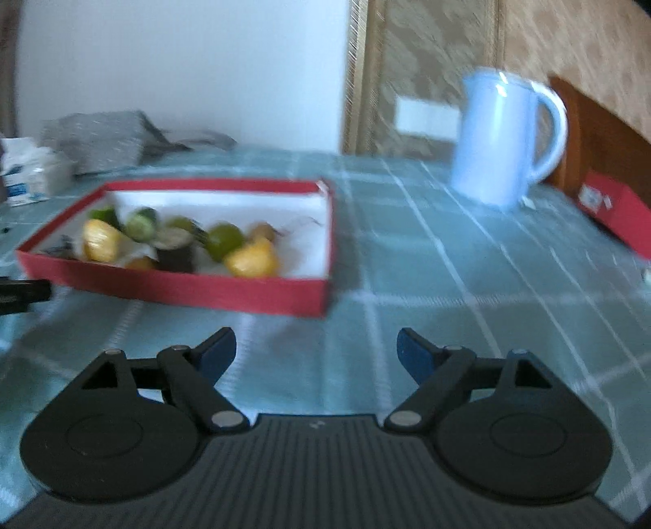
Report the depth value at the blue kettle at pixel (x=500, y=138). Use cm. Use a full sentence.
Relative to the camera, the blue kettle at pixel (x=500, y=138) sits at a depth of 40.9 cm.
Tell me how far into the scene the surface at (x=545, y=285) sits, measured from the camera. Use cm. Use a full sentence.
The z-distance from the camera to the surface at (x=545, y=285) is 26.2 cm.
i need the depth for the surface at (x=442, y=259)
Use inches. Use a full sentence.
The depth of the surface at (x=442, y=259) is 11.5 in.
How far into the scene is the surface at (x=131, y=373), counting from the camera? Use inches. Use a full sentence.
The surface at (x=131, y=373) has a depth from the camera of 2.7 in.
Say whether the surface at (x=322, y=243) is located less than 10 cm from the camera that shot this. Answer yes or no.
no
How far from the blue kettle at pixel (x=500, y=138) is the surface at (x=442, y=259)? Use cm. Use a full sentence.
The direct distance between the surface at (x=442, y=259) and the blue kettle at pixel (x=500, y=138) works out to 29.3 cm.
